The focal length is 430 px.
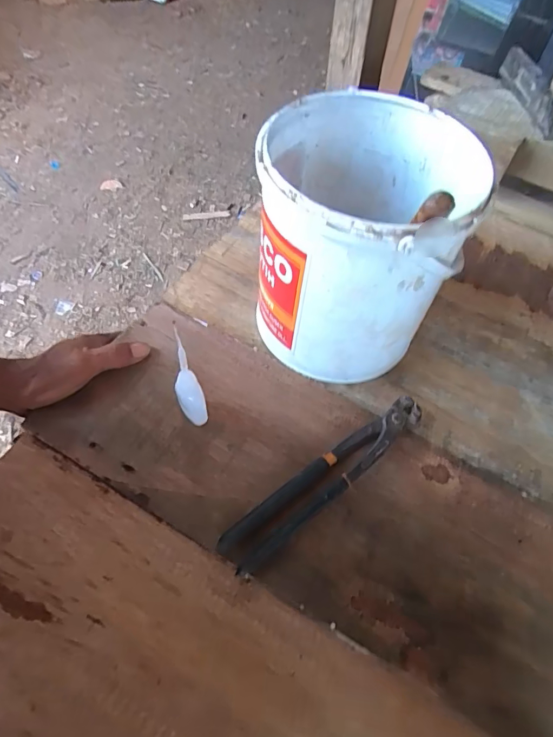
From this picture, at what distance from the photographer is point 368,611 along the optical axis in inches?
12.82

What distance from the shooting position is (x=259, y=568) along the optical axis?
336 millimetres

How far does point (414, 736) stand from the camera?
0.930 ft

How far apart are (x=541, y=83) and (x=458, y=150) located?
1.224 feet

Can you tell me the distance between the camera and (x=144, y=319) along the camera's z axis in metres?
0.47

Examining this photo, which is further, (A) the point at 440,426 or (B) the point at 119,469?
(A) the point at 440,426

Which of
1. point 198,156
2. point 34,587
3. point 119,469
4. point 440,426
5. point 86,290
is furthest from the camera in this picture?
point 198,156

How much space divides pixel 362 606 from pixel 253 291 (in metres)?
0.34

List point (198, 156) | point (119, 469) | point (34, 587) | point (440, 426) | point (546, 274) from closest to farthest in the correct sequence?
point (34, 587), point (119, 469), point (440, 426), point (546, 274), point (198, 156)

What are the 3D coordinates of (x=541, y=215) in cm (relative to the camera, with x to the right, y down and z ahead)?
(37.5, -21.6, 61.8)

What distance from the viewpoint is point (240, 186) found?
1987 mm

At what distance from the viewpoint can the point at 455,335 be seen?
1.609 ft

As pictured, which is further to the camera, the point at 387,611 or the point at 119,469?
the point at 119,469

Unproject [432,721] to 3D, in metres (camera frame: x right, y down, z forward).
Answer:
(0.110, 0.249, 0.289)

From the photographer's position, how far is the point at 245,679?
0.986 ft

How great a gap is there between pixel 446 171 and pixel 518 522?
0.32 metres

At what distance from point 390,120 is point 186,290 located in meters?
0.26

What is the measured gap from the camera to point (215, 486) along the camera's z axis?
1.228 ft

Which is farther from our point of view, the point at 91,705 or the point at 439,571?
the point at 439,571

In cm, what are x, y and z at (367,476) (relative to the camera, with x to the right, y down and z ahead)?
(8.3, 9.8, 38.6)

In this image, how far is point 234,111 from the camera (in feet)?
7.51

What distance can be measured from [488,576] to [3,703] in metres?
0.37

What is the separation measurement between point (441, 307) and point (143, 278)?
4.493ft
